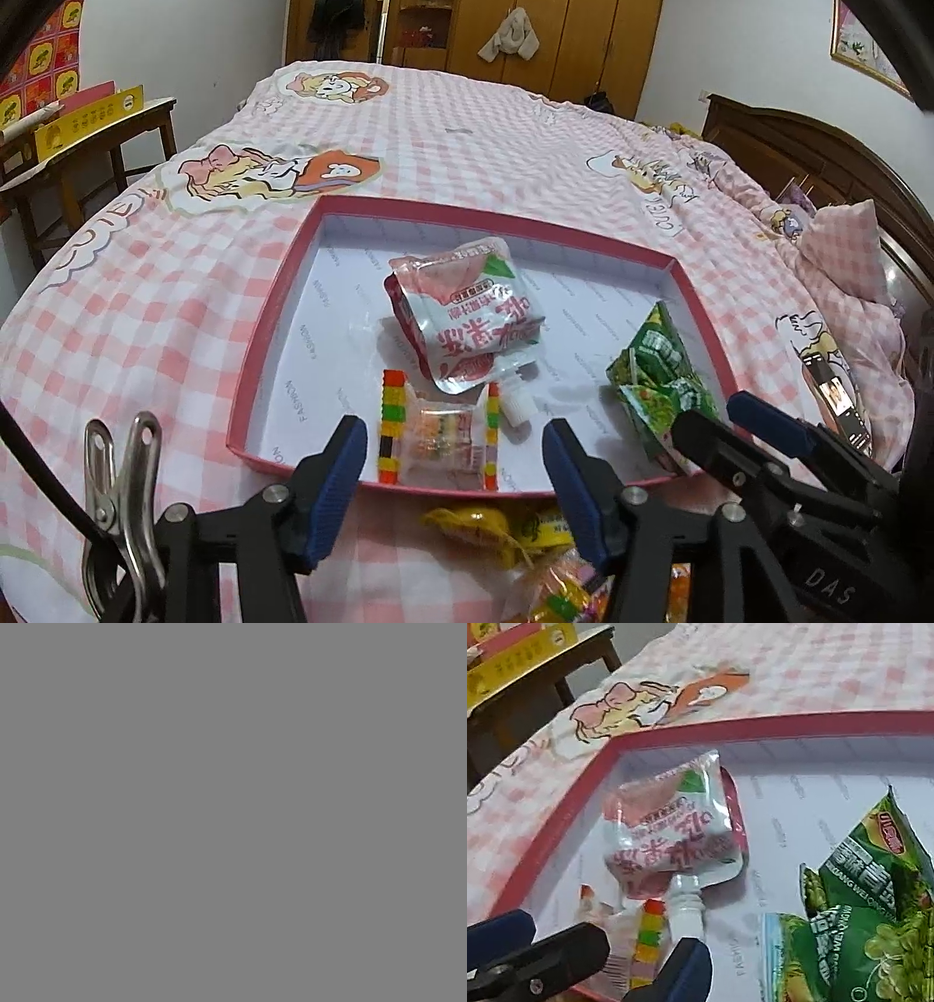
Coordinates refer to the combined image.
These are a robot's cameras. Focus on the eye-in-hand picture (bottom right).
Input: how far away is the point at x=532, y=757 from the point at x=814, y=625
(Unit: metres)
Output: 0.437m.
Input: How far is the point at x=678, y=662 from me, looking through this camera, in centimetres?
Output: 69.3cm.
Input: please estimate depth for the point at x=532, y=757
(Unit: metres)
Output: 0.494m.
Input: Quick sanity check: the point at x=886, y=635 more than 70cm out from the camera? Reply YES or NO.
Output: NO.
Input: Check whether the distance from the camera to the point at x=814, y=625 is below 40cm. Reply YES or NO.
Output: NO.
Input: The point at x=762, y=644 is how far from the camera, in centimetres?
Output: 59.6cm.
